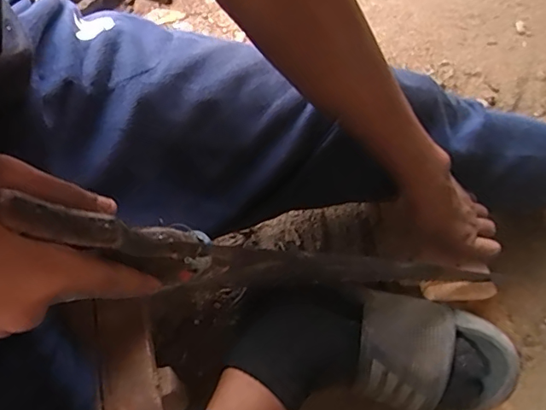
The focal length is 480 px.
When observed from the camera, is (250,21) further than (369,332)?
No

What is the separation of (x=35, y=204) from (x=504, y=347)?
39.5 centimetres

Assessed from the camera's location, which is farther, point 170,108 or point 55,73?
point 170,108

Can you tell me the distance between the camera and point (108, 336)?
0.37 metres

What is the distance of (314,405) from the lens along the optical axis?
51.0cm

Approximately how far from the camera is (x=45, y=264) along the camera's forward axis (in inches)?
8.08

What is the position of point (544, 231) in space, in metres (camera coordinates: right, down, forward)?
(0.326, 0.032, 0.599)

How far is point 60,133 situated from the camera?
0.33 meters

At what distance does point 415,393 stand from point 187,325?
0.786 ft

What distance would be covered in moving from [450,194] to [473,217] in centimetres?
6.1

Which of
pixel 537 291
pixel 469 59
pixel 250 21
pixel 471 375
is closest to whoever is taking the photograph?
pixel 250 21

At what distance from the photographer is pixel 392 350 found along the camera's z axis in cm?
43.5

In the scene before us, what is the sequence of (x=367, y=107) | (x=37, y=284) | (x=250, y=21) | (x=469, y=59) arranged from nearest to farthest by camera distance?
(x=37, y=284), (x=250, y=21), (x=367, y=107), (x=469, y=59)

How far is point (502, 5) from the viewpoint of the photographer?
84.6cm

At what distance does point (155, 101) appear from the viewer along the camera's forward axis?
1.194 feet

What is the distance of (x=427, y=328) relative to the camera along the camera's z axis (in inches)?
17.35

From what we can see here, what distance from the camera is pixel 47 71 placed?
0.33 meters

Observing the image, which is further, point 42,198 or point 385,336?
point 385,336

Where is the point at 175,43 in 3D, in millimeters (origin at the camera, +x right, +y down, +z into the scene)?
(-82, -135, 401)

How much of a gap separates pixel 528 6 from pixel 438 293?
0.63 meters

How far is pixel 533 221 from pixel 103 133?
49.7 centimetres

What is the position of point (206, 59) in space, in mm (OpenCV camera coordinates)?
(-55, -120, 396)

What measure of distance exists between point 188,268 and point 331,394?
296 millimetres
